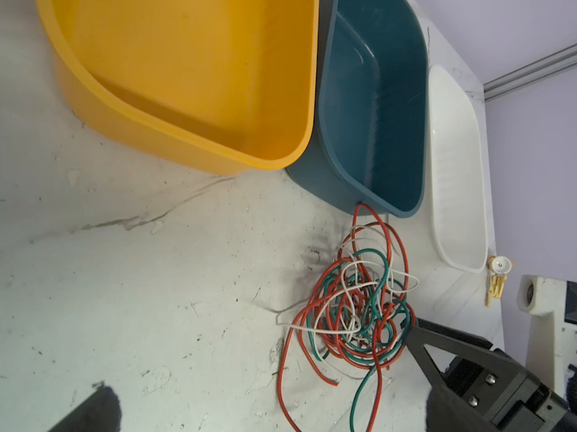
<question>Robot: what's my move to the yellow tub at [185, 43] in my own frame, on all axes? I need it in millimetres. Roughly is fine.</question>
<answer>67 millimetres left, 101 millimetres up, 211 millimetres forward</answer>
